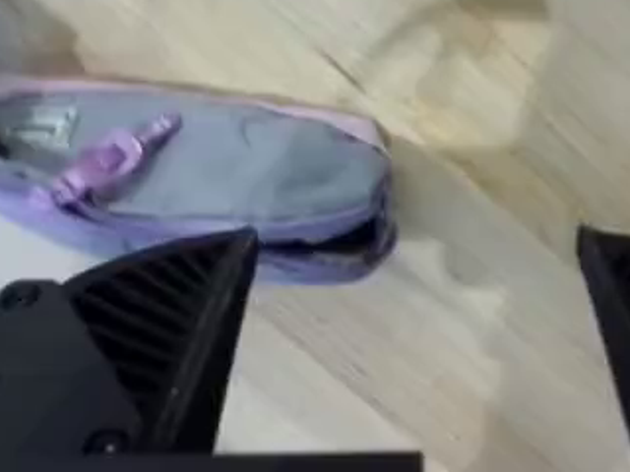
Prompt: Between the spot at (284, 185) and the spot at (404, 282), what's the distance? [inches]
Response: 4.4in.

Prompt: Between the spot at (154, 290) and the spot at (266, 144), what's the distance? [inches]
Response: 6.5in.

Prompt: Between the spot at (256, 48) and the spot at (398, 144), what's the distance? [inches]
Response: 3.5in.

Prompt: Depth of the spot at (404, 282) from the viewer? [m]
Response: 0.391m.

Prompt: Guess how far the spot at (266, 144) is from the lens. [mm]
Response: 321mm.

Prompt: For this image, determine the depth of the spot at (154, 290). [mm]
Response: 164mm.

